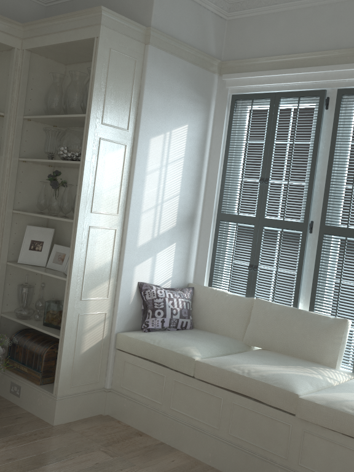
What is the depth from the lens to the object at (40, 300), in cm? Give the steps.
Edge pixels: (42, 282), (38, 320)
True span across the view ≈ 30.3 cm
Span in the image = √((42 - 38)² + (320 - 282)²) = 38 px
Focal length ≈ 550 px
Distance = focal length · true span / span in the image = 550 · 30.3 / 38 = 438.6 cm
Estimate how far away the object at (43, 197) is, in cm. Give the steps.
Edge pixels: (47, 182), (40, 211)
True span across the view ≈ 23.8 cm
Span in the image = √((47 - 40)² + (211 - 182)²) = 30 px
Distance = focal length · true span / span in the image = 550 · 23.8 / 30 = 436.3 cm
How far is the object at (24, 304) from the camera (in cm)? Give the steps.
Edge pixels: (24, 292), (23, 319)
True span across the view ≈ 21.1 cm
Span in the image = √((24 - 23)² + (319 - 292)²) = 27 px
Distance = focal length · true span / span in the image = 550 · 21.1 / 27 = 429.8 cm
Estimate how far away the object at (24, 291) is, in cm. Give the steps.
Edge pixels: (27, 275), (23, 307)
True span across the view ≈ 25.6 cm
Span in the image = √((27 - 23)² + (307 - 275)²) = 32 px
Distance = focal length · true span / span in the image = 550 · 25.6 / 32 = 440.0 cm
